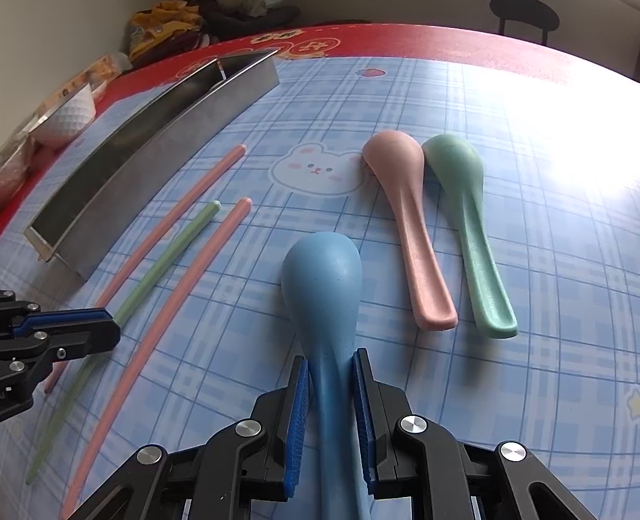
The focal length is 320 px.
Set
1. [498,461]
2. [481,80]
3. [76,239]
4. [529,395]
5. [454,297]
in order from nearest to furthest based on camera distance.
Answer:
[498,461] < [529,395] < [454,297] < [76,239] < [481,80]

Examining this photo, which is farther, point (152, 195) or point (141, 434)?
point (152, 195)

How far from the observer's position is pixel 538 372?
10.6 cm

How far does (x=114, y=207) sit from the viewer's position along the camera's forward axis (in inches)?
7.70

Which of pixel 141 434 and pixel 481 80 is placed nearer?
pixel 141 434

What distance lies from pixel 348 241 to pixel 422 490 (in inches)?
4.26

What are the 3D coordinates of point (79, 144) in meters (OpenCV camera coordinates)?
(-0.393, -0.201, 0.395)

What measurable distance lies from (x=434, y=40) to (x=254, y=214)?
0.383m

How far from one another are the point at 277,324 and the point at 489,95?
0.272 m

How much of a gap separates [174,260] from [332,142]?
0.133 m

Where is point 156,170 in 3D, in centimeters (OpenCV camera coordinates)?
(-12.6, -7.2, 22.0)

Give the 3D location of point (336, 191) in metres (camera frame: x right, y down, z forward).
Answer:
(0.010, -0.041, 0.188)

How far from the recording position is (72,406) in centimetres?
13.4

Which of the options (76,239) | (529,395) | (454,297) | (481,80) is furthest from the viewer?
(481,80)

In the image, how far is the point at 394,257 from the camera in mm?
153

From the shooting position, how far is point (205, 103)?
0.235m

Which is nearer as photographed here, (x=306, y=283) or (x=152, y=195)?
(x=306, y=283)

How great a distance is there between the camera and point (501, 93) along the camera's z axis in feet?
0.793

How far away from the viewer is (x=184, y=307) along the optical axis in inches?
6.25

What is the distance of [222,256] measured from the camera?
0.175m

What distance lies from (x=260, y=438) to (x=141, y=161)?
21.1 centimetres

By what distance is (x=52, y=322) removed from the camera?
11.6cm

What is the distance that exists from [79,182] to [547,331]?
0.355m
